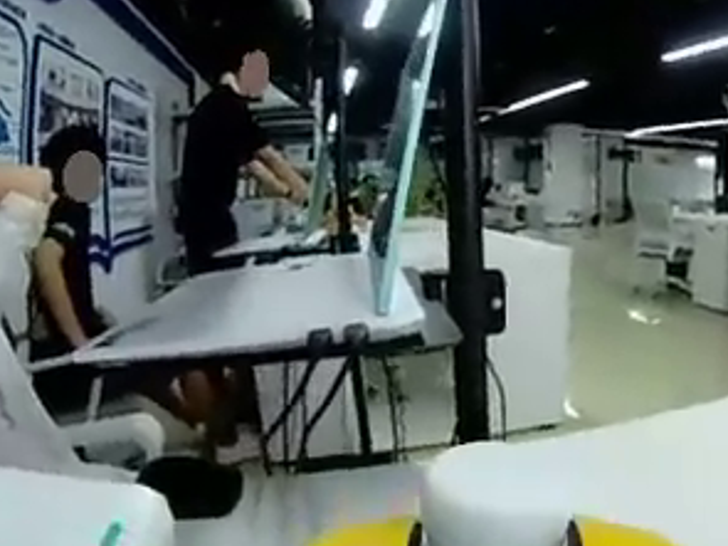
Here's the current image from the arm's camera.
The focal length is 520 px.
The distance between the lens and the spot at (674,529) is 28.0 cm.
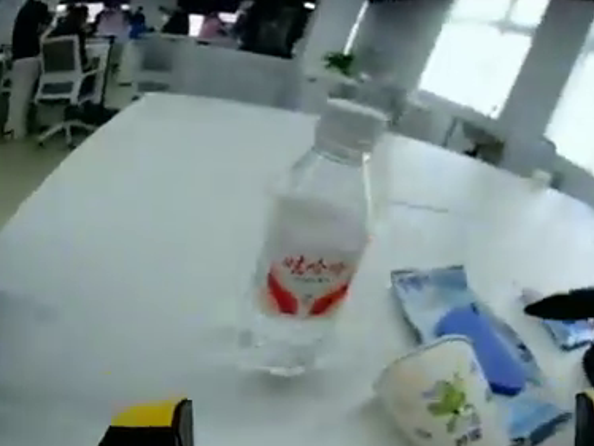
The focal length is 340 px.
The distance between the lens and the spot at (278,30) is 234.9 cm.
